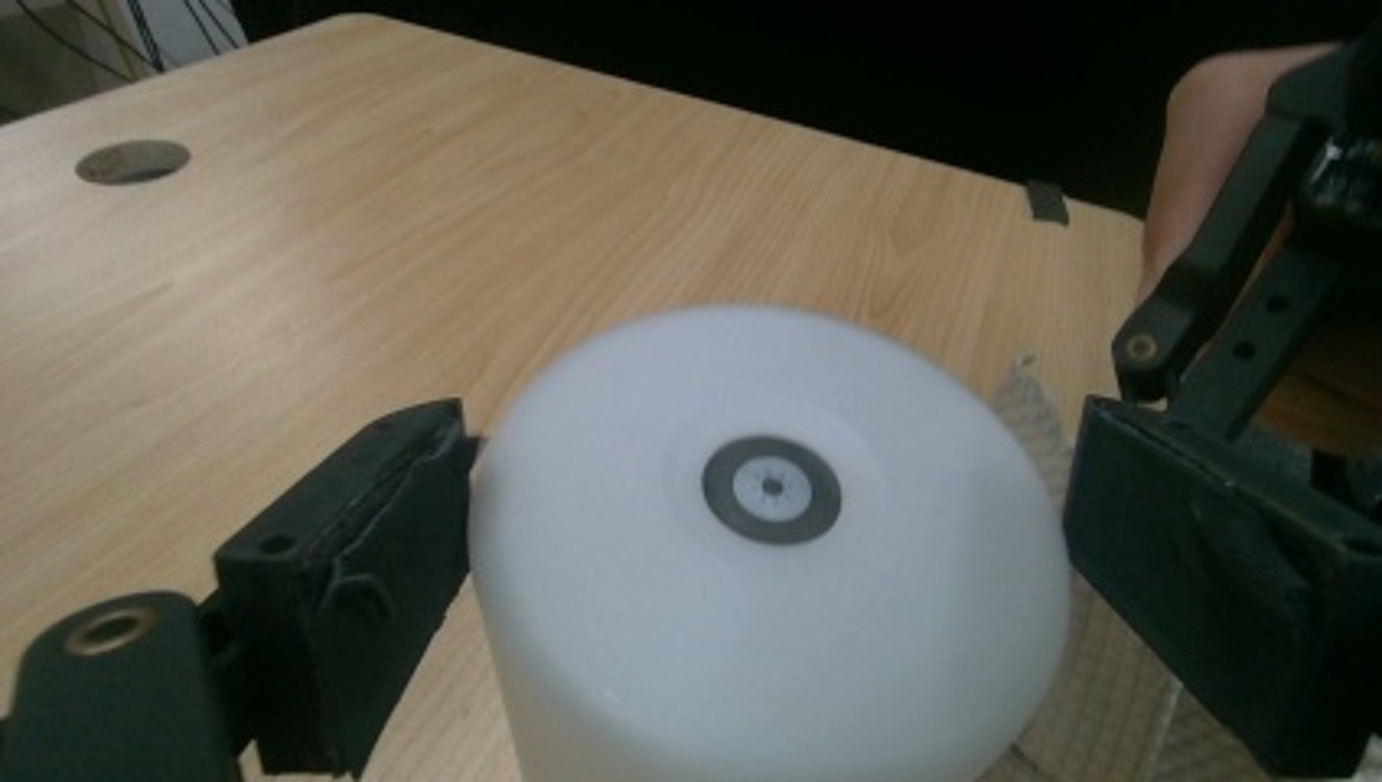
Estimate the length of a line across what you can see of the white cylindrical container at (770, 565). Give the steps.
Physical span ≈ 7.0 cm
Edge pixels: (470, 544), (1060, 544)
Apparent span = 1060 - 470 = 590 px
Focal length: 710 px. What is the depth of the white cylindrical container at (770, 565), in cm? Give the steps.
Depth = focal length × physical span / apparent span = 710 × 7.0 / 590 = 8.4 cm
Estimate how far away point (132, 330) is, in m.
0.277
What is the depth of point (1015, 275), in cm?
36.4
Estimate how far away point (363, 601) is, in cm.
6.8
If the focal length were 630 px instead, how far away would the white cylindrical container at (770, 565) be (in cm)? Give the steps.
Depth = focal length × physical span / apparent span = 630 × 7.0 / 590 = 7.5 cm
